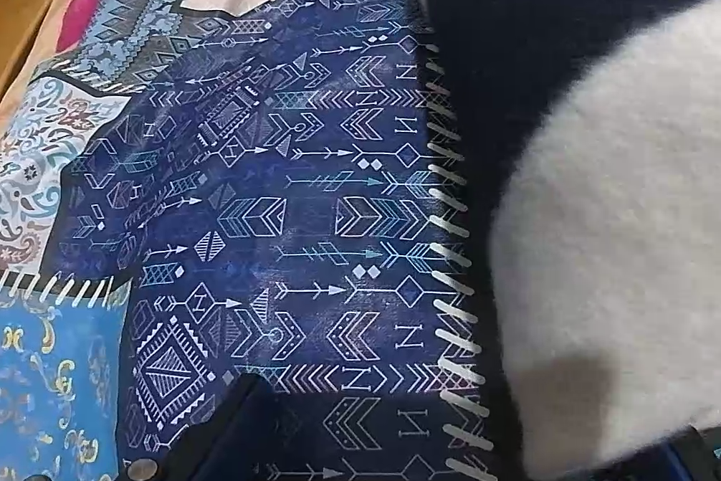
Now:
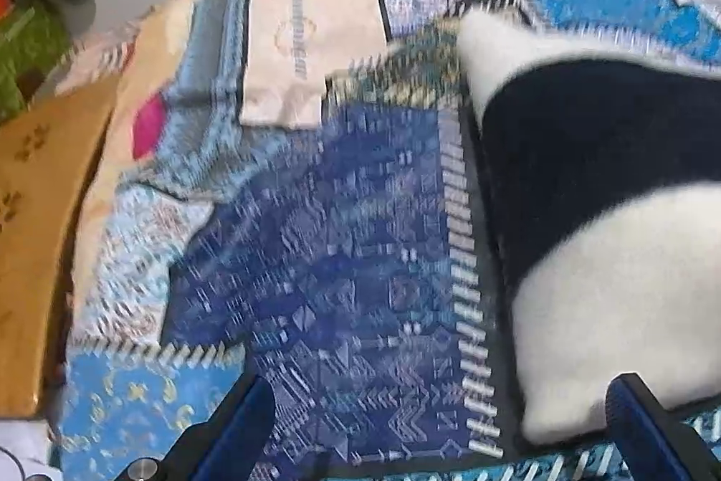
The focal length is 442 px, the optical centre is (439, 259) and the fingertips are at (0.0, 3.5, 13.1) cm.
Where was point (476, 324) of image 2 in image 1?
[461, 274]
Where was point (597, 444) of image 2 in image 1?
[633, 474]
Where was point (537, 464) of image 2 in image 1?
out of view
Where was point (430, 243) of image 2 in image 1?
[401, 151]
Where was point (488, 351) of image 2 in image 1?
[477, 318]
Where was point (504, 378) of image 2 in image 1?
[500, 361]
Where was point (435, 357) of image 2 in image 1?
[398, 321]
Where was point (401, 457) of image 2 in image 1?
[341, 476]
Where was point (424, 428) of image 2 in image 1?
[378, 433]
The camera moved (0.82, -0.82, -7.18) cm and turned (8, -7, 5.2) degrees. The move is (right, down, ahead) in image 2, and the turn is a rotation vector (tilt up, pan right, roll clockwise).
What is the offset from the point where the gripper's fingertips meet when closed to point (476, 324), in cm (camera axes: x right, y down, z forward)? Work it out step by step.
Same point in image 1: (461, 274)
Lens distortion: small
Without the rotation = (461, 274) rotated by (-8, 7, -5.2) degrees = (521, 332)
Shift in x = 521 - 476 = 45 px
Pixels from centre = 521 - 439 = 82 px
Depth = (focal length * move right - pixels from centre * move ahead) / shift = (442 * 0.82 - 82 * (-7.18)) / 45 = (362.44 - (-588.76)) / 45 = 951.2 / 45 = 21.1 cm
Right of the camera = (x - centre x) * depth / focal length = (476 - 439) * 21.1 / 442 = 1.8 cm
Down from the camera = (y - centre y) * depth / focal length = (324 - 259) * 21.1 / 442 = 3.1 cm
Offset = (right, down, depth) - fingertips = (1.8, 3.1, 21.1) - (0.0, 3.5, 13.1) = (1.8, -0.4, 8.0) cm
Between the fingers? no
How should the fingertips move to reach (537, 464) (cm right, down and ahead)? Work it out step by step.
Same point in image 1: out of view, so can't triangulate
Depth by eye ~ 15.9 cm
Right of the camera ~ 3.9 cm
Down from the camera ~ 8.2 cm
Offset = (right, down, depth) - fingertips = (3.9, 8.2, 15.9) - (0.0, 3.5, 13.1) = (3.9, 4.7, 2.8) cm
Between the fingers? no
